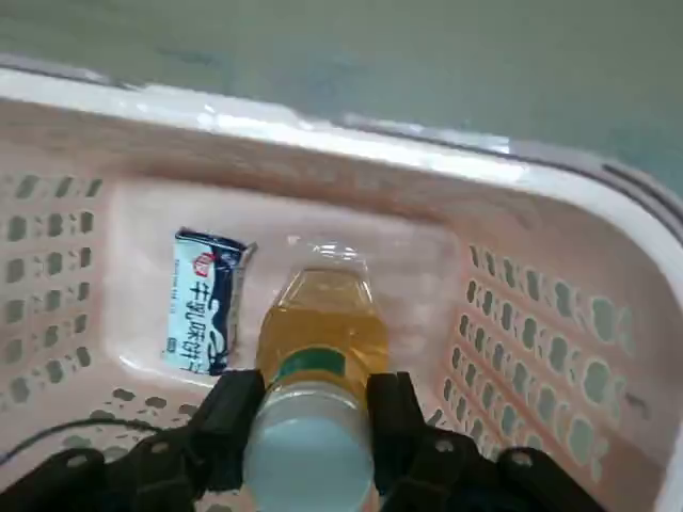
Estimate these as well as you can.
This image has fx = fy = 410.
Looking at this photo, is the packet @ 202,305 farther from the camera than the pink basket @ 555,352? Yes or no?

Yes

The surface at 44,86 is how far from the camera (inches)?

4.0 inches from the camera.

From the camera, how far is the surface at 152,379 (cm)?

That's 28.6 centimetres.

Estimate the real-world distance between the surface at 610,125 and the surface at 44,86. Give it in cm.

Around 29.3 centimetres, point to point.

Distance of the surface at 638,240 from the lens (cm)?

I'd say 10.1 centimetres.

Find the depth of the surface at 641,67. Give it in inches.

That's 10.0 inches.

